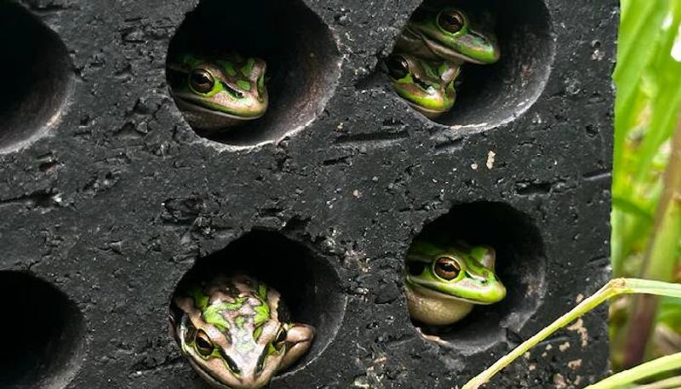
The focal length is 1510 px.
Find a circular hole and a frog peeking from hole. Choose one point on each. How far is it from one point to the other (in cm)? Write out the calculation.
Circular hole: pixel (286, 278), depth ≈ 31.8 cm
Frog peeking from hole: pixel (449, 282), depth ≈ 31.2 cm
Difference in the image plane ≈ 3.4 cm
Depth difference = 31.8 - 31.2 = 0.6 cm
Straight-line distance = √(difference in the image plane² + depth difference²) = √(3.4² + 0.6²) = 3.5 cm
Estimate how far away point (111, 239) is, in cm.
27.2
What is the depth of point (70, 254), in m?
0.27
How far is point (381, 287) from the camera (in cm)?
29.8
